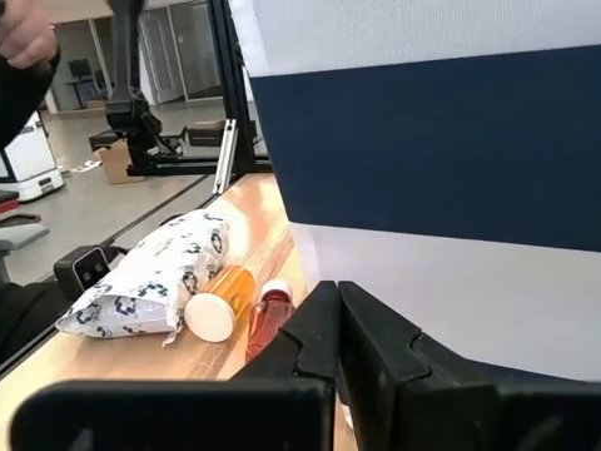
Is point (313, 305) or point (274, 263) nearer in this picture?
point (313, 305)

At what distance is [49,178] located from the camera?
353.2 cm

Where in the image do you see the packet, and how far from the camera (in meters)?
(149,291), 0.343 meters

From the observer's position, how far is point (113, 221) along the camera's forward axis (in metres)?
2.91

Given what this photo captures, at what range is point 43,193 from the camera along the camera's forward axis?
3514 millimetres

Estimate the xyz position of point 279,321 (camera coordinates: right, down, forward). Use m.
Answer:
(-0.017, 0.078, 0.330)

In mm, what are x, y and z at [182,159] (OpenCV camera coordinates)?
(-255, -141, 867)

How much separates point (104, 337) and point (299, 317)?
349mm

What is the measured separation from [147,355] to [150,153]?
61.2 centimetres

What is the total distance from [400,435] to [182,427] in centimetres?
3.7

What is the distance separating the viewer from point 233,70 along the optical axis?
714 mm

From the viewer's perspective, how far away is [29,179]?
11.202 ft

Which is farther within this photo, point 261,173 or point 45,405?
point 261,173

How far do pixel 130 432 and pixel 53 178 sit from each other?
415.2 cm

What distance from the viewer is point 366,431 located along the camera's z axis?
0.08 metres

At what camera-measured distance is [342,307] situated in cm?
8.8

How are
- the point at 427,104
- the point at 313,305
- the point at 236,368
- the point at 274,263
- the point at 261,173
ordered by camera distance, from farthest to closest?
1. the point at 261,173
2. the point at 274,263
3. the point at 236,368
4. the point at 427,104
5. the point at 313,305

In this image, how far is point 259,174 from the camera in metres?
0.78
